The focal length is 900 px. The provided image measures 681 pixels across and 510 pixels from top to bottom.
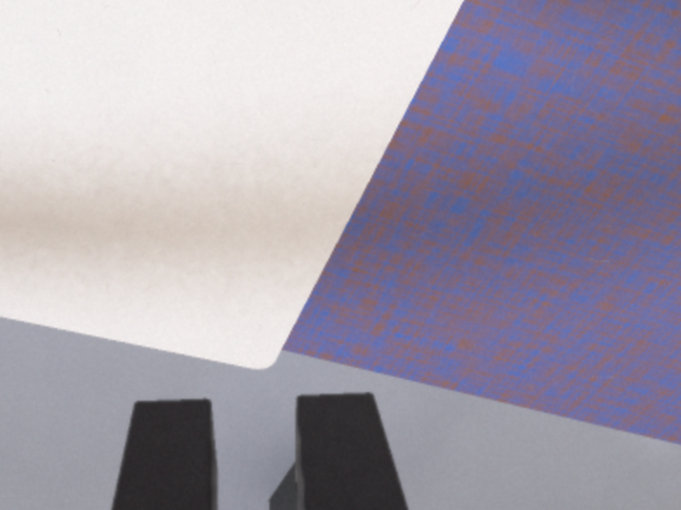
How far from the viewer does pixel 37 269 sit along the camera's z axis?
0.432 meters

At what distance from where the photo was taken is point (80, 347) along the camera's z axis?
181.6 cm

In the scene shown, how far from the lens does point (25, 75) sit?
1.173 ft

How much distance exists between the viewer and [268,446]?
2094 mm

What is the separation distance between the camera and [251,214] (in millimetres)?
419

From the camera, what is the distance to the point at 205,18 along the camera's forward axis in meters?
0.348

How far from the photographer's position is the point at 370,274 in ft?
1.488

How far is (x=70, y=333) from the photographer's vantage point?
1.785 m

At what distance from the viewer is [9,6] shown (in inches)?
13.23
